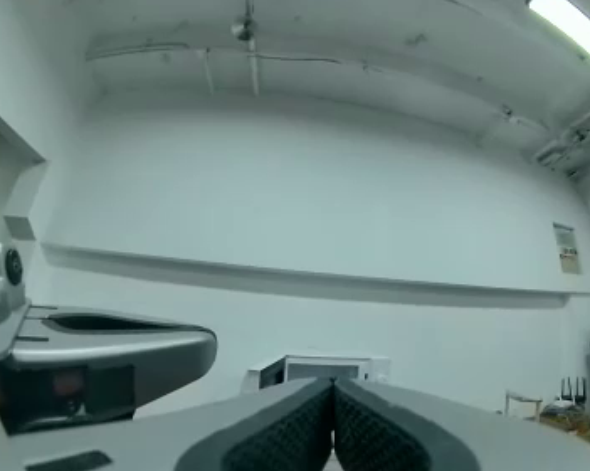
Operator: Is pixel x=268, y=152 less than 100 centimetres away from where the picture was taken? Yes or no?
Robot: no
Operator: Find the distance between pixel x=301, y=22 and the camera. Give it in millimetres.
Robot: about 1698 millimetres
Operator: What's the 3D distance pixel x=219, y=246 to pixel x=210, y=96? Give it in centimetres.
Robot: about 141.2 centimetres
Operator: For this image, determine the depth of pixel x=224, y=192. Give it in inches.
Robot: about 70.9 inches
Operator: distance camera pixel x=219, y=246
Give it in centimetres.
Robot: about 166.4 centimetres
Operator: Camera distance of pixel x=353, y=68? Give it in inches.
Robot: about 73.0 inches
